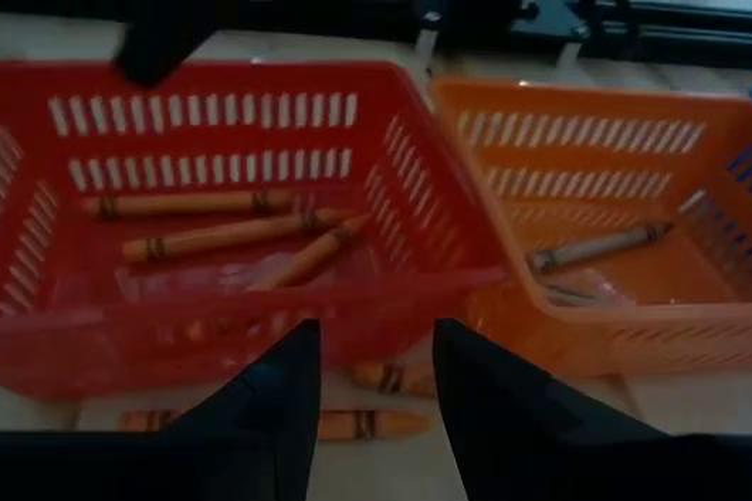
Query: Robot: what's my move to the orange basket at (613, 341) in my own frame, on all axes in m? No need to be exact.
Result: Head 0.07 m to the right, 0.01 m down and 0.02 m forward.
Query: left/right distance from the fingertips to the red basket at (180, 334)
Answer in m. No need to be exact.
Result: Close to 0.05 m to the left.
